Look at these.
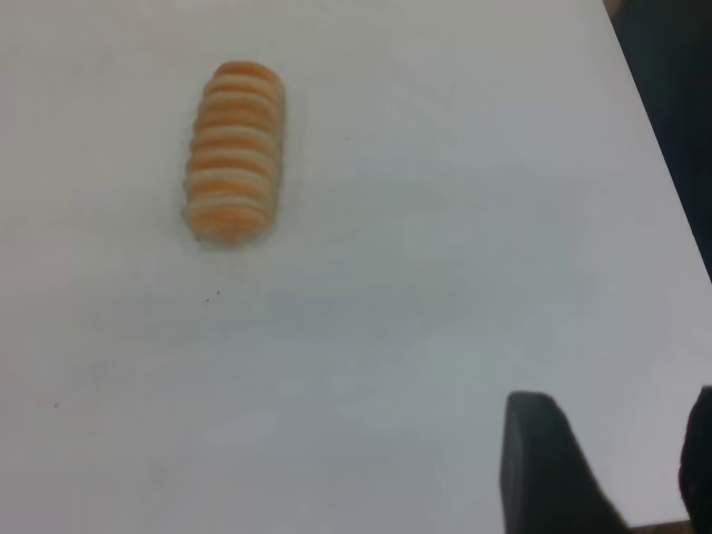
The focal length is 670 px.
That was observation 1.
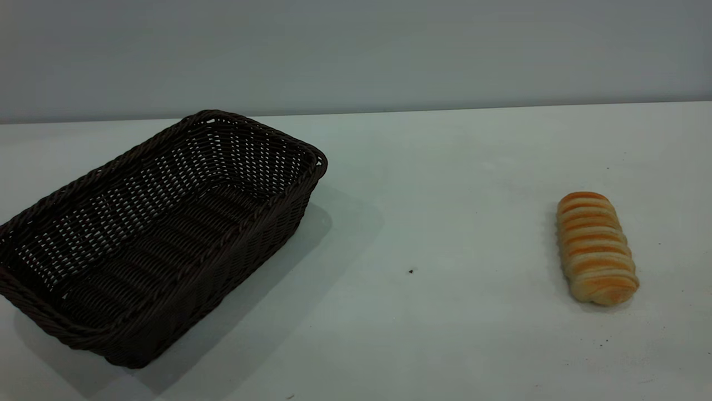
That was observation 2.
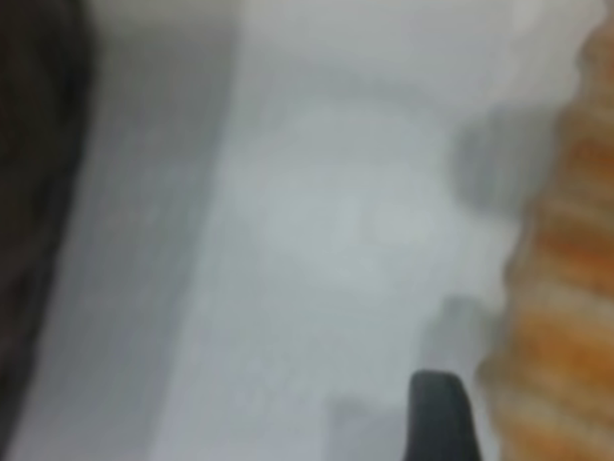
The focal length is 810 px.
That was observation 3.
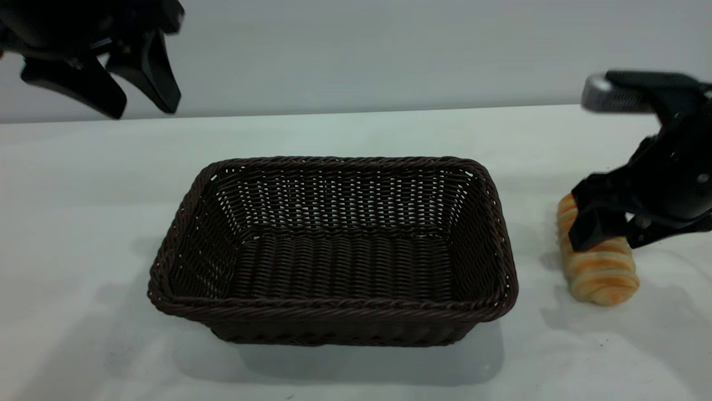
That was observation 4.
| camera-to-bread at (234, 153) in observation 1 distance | 0.46 m. |
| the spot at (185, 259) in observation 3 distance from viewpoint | 0.21 m. |
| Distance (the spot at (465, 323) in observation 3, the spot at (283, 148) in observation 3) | 0.06 m. |
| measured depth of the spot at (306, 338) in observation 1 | 0.45 m. |
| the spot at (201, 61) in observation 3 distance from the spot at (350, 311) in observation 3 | 0.08 m. |
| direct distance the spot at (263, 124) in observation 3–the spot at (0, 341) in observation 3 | 0.08 m. |
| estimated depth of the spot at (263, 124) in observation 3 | 0.21 m. |
